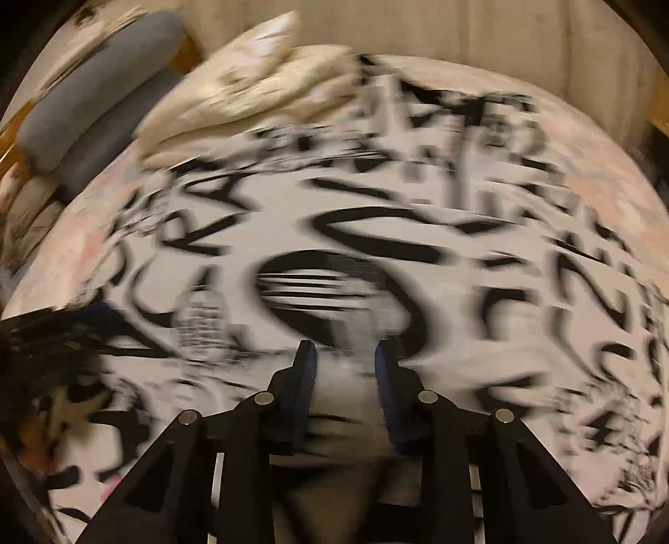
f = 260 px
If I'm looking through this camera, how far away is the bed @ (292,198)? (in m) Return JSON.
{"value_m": 0.23}
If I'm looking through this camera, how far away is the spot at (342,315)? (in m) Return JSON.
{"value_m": 0.16}
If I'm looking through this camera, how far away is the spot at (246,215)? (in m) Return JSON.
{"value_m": 0.22}
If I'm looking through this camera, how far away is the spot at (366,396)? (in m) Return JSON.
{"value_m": 0.13}
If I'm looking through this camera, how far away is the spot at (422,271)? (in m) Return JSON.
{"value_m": 0.18}
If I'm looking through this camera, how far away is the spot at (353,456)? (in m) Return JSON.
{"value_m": 0.11}
